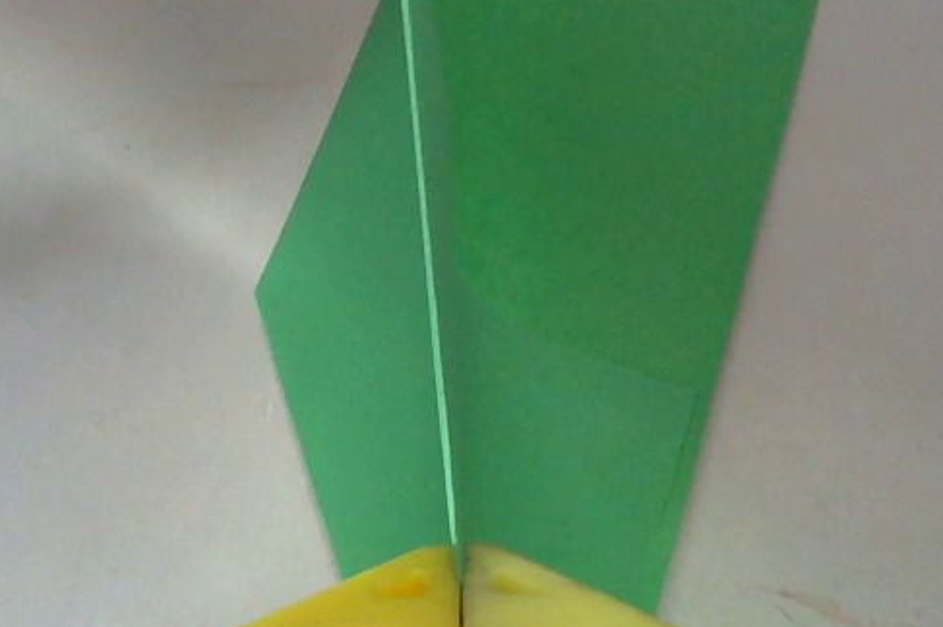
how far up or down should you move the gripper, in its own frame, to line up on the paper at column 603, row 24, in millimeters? The gripper should go 56 millimeters up.
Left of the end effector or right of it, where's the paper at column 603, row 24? From what I can see, right.
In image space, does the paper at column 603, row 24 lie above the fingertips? Yes.
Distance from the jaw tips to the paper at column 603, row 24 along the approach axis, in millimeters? 98 millimeters more.
